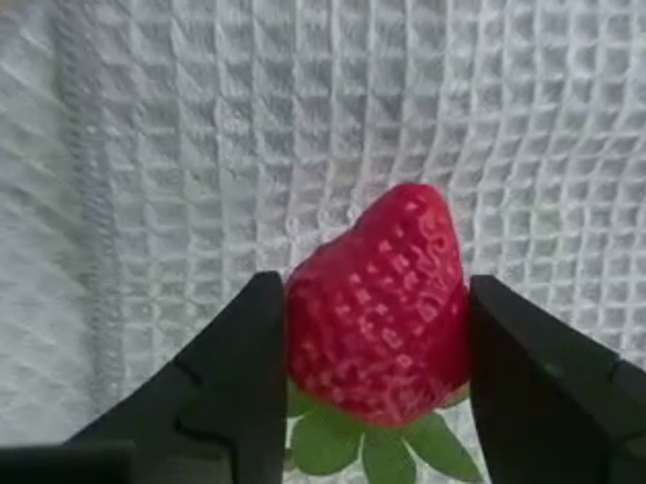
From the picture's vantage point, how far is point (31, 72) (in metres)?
0.125

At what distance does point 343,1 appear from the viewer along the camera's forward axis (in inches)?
5.30

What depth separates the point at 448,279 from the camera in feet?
0.339

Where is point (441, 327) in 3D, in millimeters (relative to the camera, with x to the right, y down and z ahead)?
(18, 13, 101)

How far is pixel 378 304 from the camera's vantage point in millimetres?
100

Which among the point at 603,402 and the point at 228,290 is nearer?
the point at 603,402

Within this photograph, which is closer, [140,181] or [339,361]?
[339,361]

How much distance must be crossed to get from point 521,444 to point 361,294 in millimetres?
31

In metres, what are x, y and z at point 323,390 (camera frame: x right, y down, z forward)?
(0.000, 0.022, 0.103)

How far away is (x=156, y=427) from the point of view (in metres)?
0.063

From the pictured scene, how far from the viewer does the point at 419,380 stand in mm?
101

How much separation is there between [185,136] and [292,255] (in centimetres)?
4.3

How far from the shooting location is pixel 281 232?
0.154 m

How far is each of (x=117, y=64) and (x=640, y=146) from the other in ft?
0.412

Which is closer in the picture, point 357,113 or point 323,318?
point 323,318

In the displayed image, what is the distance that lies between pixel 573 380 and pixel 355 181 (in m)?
0.088

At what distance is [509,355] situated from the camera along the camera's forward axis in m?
0.084

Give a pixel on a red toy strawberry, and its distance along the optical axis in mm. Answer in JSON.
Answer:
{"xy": [378, 323], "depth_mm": 99}
